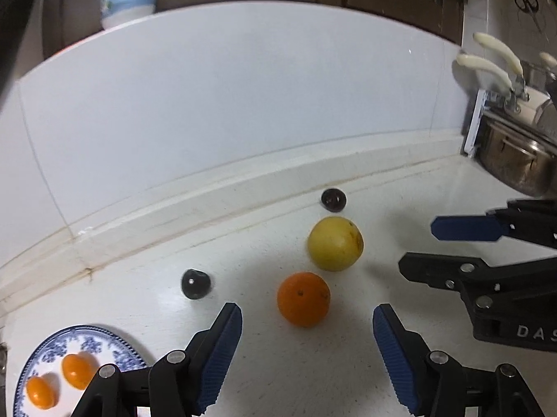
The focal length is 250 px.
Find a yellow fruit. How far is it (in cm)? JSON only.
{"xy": [334, 240], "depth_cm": 21.1}
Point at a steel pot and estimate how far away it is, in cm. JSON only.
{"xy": [511, 155], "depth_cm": 35.7}
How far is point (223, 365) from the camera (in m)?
0.085
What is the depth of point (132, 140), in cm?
19.5
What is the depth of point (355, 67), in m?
0.265
